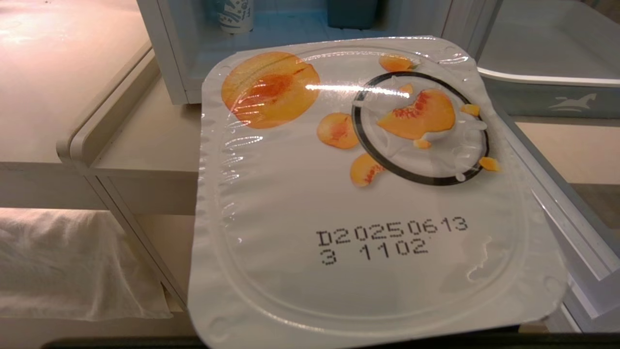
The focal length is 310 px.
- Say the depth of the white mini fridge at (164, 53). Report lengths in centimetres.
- 37.9 centimeters or so.
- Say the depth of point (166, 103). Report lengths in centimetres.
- 46.3 centimeters or so.
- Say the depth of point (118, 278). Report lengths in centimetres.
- 70.8 centimeters or so.
